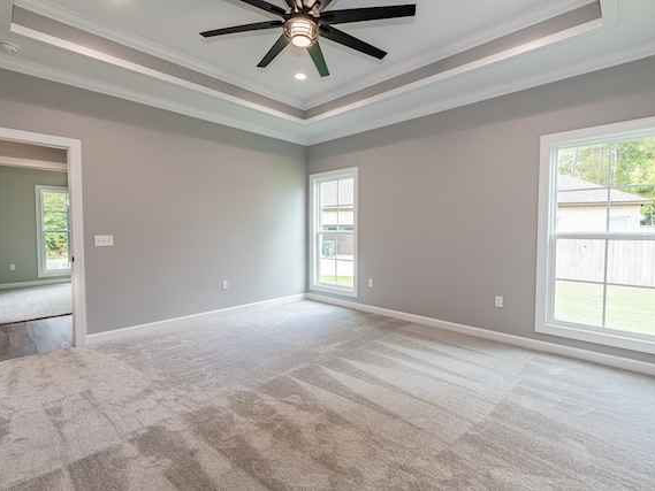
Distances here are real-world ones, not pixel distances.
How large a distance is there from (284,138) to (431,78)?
105 inches

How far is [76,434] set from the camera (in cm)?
198

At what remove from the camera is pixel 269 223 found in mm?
5264

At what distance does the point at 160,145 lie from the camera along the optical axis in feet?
13.3

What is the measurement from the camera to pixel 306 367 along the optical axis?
295cm

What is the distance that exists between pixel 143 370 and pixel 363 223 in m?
3.38

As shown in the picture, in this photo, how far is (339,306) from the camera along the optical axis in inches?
207

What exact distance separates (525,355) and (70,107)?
5368 millimetres

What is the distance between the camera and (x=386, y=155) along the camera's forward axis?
4.63 meters

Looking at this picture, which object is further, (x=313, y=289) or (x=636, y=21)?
(x=313, y=289)

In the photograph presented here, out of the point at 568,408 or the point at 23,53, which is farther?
the point at 23,53

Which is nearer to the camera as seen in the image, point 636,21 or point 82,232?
point 636,21

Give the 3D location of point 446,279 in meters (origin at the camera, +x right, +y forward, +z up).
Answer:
(1.50, 4.06, -0.44)

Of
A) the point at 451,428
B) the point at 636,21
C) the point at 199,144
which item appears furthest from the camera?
the point at 199,144

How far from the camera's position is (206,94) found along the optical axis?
3805mm

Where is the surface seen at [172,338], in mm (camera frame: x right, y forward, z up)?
(-1791, 3703, -1075)

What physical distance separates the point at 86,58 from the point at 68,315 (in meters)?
3.78

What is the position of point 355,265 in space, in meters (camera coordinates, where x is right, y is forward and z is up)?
(0.44, 5.10, -0.31)

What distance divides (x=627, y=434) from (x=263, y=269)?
14.5 feet

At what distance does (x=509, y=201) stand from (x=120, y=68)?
4.26 metres

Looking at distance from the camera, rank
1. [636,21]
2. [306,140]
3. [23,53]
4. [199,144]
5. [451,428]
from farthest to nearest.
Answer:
1. [306,140]
2. [199,144]
3. [23,53]
4. [636,21]
5. [451,428]

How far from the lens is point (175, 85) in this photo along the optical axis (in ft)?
11.7

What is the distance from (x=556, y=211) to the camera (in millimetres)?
3321
